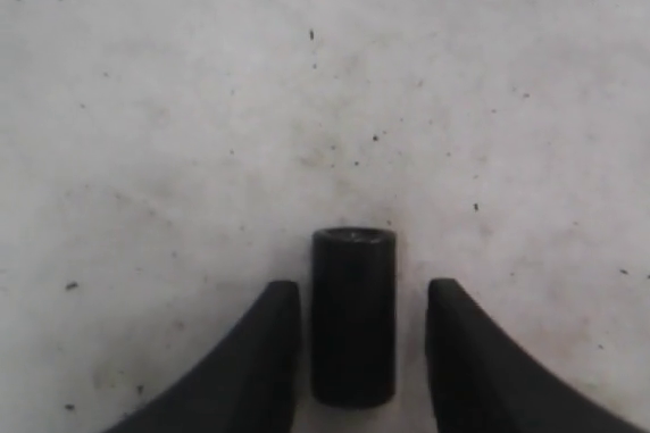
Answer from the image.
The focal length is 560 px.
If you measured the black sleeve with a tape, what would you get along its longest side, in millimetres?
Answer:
~36 mm
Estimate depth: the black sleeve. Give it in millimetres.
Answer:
~111 mm
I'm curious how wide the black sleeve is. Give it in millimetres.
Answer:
~18 mm
